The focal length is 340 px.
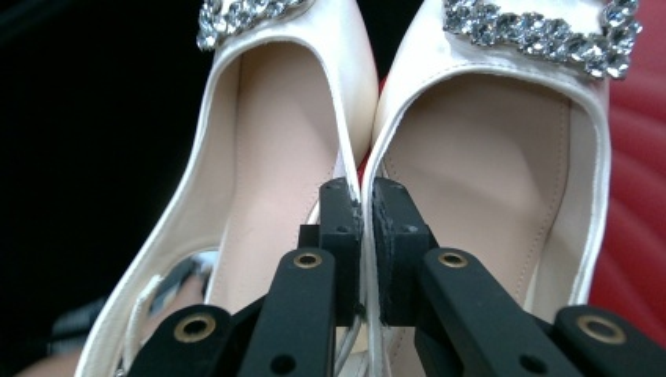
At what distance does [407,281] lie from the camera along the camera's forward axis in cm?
7.9

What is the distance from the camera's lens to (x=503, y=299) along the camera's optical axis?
60mm

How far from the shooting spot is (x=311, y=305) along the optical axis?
59 mm

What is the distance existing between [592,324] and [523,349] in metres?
0.017

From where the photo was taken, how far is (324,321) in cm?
5.6

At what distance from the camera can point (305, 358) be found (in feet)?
0.161

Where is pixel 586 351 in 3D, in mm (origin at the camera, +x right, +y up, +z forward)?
(39, -25, 52)

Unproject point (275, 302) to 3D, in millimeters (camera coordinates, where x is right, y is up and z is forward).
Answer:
(-10, -20, 60)

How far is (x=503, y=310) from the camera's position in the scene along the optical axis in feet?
0.189

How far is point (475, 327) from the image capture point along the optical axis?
5.4cm

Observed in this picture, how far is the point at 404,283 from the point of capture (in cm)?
8.0

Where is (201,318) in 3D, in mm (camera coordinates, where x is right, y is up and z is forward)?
(-22, -22, 58)

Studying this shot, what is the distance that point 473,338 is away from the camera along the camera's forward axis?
5.3cm
